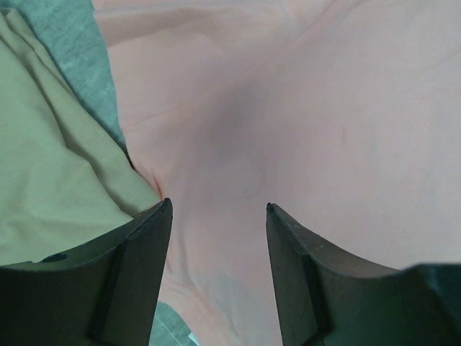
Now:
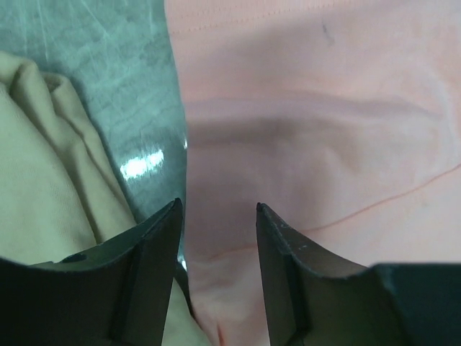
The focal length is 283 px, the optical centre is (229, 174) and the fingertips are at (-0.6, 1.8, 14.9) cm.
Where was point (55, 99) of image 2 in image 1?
[8, 20]
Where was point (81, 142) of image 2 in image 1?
[33, 53]
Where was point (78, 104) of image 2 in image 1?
[26, 26]
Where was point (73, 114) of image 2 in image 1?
[22, 31]
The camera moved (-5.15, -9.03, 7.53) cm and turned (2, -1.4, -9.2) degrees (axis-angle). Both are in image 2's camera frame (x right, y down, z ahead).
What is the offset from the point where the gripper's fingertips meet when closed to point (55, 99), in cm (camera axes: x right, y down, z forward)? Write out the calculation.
Match in image 1: (8, 20)
Lens distortion: small
Without the rotation = (8, 20) rotated by (-2, 1.4, 9.2) degrees = (49, 4)
Shift in y = 4 − 99 = -95 px
Pixels from centre = 4 − 174 = -170 px
Depth = (focal length × move down − pixels from centre × move ahead) ÷ shift = (283 × (-9.03) − (-170) × 7.53) ÷ (-95) = (-2555.49 − (-1280.1)) ÷ (-95) = -1275.39 ÷ (-95) = 13.4 cm
Right of the camera ≈ -8.3 cm
Down from the camera ≈ -3.7 cm
Offset = (right, down, depth) − fingertips = (-8.3, -3.7, 13.4) − (-0.6, 1.8, 14.9) = (-7.7, -5.5, -1.5) cm
Between the fingers? no
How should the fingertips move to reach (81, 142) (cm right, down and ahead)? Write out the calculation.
Match in image 1: (33, 53)
Lens distortion: small
Without the rotation = (33, 53) rotated by (-2, 1.4, 9.2) degrees = (66, 38)
Shift in y = 38 − 142 = -104 px
Pixels from centre = 38 − 174 = -136 px
Depth = (focal length × move down − pixels from centre × move ahead) ÷ shift = (283 × (-9.03) − (-136) × 7.53) ÷ (-104) = (-2555.49 − (-1024.08)) ÷ (-104) = -1531.41 ÷ (-104) = 14.7 cm
Right of the camera = (x − centre x) × depth ÷ focal length = (81 − 229) × 14.7 ÷ 283 = -7.7 cm
Down from the camera = (y − centre y) × depth ÷ focal length = (142 − 174) × 14.7 ÷ 283 = -1.7 cm
Offset = (right, down, depth) − fingertips = (-7.7, -1.7, 14.7) − (-0.6, 1.8, 14.9) = (-7.1, -3.5, -0.2) cm
Between the fingers? no
